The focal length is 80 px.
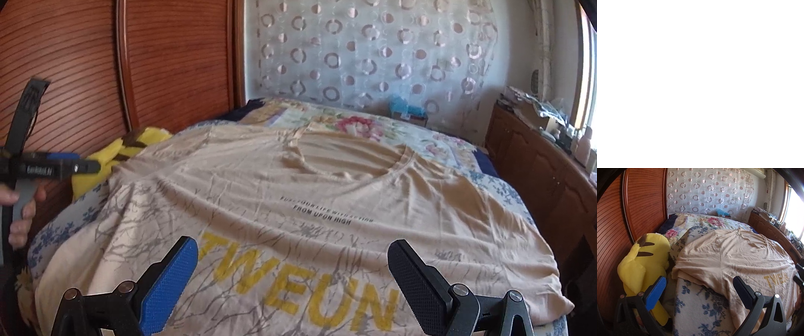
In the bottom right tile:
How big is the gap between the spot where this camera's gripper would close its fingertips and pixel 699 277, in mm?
27

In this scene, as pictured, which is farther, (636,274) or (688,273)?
(636,274)

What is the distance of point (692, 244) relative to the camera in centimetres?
24.2

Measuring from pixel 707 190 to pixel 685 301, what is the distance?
201.9 cm

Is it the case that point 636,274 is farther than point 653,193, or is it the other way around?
point 653,193

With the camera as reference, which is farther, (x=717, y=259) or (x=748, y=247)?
(x=748, y=247)

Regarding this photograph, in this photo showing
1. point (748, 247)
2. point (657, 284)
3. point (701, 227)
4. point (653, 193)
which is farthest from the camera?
point (653, 193)

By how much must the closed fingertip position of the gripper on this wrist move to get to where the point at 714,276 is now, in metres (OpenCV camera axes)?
(0.029, 0.011, 0.025)

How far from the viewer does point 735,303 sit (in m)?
0.117

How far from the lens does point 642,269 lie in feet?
0.757

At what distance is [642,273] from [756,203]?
8.622 ft

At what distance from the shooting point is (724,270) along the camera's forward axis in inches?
6.97

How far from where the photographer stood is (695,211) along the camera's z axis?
1785 millimetres

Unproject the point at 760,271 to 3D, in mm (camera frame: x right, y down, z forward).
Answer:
(180, 53, 183)

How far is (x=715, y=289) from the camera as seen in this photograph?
141mm

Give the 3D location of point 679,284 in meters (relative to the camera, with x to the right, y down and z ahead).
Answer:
(-0.042, 0.062, 0.152)

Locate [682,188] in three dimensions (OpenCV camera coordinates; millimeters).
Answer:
(-395, -1512, 1343)

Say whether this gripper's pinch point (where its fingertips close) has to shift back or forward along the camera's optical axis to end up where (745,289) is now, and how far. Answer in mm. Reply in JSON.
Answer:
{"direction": "back", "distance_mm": 57}

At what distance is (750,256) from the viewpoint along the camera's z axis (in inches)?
9.14

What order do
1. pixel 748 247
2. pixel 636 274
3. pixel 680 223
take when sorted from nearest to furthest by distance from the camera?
pixel 636 274
pixel 748 247
pixel 680 223

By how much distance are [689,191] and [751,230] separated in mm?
1579

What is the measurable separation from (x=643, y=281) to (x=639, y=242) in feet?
0.649

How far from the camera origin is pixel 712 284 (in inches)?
5.71

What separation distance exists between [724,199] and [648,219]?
1.761m

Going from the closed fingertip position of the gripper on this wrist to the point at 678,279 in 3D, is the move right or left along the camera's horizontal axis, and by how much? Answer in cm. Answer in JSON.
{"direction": "left", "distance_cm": 4.4}

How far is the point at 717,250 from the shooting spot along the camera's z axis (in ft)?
0.772

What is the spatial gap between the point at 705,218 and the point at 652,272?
1104 mm
